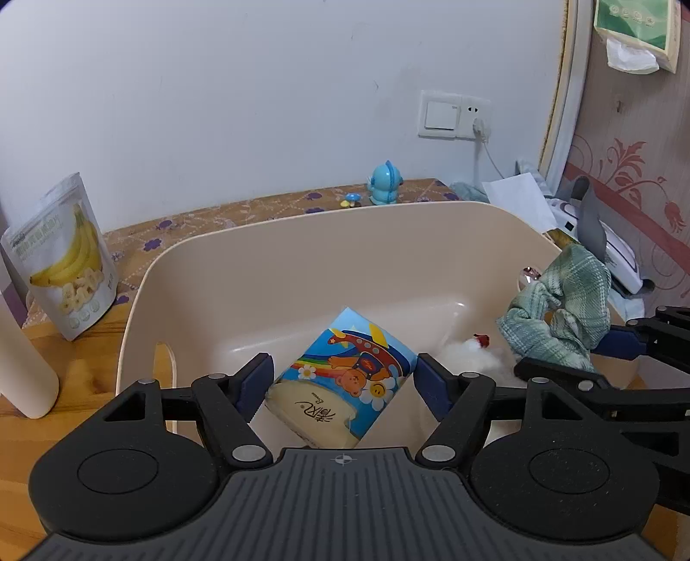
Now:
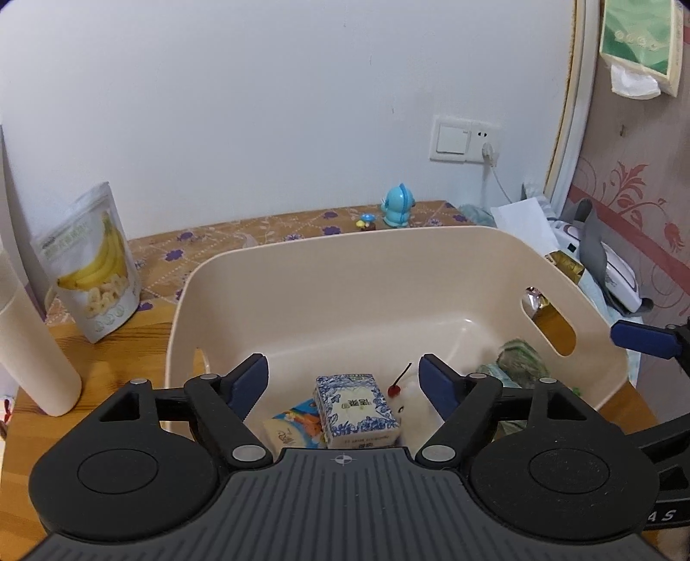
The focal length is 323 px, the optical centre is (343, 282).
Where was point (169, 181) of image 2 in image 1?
[145, 169]
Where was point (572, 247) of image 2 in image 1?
[569, 225]
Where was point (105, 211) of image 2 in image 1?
[76, 203]
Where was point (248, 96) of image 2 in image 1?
[224, 76]
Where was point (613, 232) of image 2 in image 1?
[611, 211]
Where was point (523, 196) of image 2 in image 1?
[517, 173]
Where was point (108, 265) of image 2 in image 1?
[81, 259]
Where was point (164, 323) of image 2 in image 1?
hidden
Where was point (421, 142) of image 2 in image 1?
[409, 118]
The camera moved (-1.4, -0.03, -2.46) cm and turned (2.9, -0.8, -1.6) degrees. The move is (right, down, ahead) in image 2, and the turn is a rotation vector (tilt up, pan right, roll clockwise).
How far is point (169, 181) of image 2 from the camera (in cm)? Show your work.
Same point in image 1: (145, 169)
Lens distortion: too large to triangulate
Depth ≈ 43.4 cm
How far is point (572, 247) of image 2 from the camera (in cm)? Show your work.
Same point in image 1: (569, 225)
Lens distortion: too large to triangulate
Depth ≈ 47.5 cm
